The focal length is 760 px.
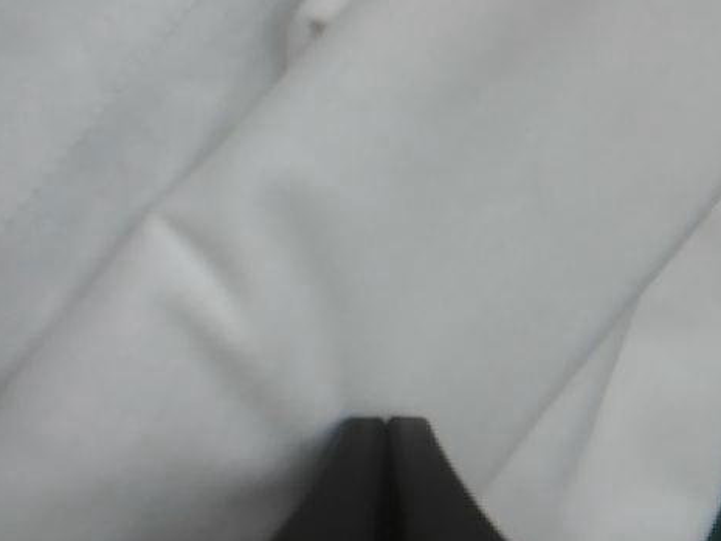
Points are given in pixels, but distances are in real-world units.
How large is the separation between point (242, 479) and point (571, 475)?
66 millimetres

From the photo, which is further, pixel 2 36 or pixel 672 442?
pixel 672 442

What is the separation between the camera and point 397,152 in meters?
0.12

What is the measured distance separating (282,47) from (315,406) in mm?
57

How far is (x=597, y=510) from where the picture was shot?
5.84 inches

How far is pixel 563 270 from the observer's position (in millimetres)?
133

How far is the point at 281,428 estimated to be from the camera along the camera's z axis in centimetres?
11.4

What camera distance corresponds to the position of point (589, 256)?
13.5cm

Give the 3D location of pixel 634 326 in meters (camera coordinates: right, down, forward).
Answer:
(0.055, 0.011, 0.152)

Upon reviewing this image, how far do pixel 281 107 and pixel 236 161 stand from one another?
11mm

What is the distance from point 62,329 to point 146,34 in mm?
45

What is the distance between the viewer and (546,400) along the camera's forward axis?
5.29 inches

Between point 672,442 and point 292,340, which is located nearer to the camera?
point 292,340

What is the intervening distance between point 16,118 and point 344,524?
71 mm

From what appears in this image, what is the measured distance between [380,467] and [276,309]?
2.8 cm

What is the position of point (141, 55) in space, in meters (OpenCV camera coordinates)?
(-0.032, -0.032, 0.115)

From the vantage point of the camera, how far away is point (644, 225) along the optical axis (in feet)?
0.46

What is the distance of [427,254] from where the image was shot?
4.84 inches

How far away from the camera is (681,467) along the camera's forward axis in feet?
0.52

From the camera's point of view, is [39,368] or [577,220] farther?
[577,220]

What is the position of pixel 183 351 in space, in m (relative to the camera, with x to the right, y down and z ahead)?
(-0.025, 0.011, 0.109)
